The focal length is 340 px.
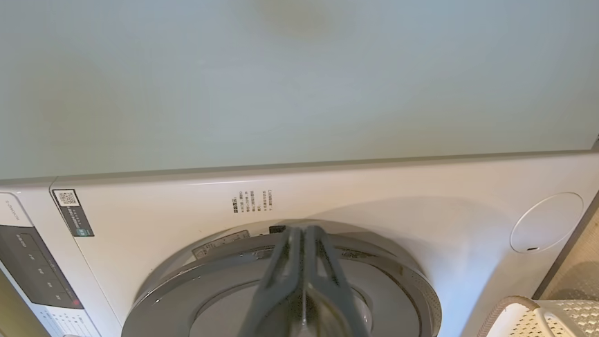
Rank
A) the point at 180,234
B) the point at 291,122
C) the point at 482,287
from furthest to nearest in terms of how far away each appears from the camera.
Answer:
the point at 482,287 → the point at 180,234 → the point at 291,122

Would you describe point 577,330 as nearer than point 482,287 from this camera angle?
Yes

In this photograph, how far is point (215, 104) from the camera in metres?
0.320

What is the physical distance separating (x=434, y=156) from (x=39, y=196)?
411 millimetres

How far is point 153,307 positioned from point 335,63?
0.345 meters

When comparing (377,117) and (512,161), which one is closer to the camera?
(377,117)

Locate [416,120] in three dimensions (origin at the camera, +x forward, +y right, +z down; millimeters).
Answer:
(356, 122, -50)

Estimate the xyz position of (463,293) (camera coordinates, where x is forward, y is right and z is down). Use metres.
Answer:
(0.524, 0.266, 0.202)

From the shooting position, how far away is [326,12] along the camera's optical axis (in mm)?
296

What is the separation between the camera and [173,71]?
0.301 metres

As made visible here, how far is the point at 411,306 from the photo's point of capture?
45.6cm

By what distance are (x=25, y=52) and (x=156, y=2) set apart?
0.363ft

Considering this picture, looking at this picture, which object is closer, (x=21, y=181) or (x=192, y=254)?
(x=21, y=181)

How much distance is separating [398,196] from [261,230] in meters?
0.169

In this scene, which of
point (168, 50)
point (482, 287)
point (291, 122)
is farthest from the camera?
point (482, 287)

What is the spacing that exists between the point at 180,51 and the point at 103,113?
3.50 inches

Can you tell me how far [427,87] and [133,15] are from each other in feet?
0.889

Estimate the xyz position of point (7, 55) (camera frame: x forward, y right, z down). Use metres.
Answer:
(0.265, -0.230, -0.089)

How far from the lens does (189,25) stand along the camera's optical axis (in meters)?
0.286

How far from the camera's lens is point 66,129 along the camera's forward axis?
0.301 meters

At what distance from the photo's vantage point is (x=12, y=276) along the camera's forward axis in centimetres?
38.7

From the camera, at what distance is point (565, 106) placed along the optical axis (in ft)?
1.221

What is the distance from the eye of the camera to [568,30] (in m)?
0.330
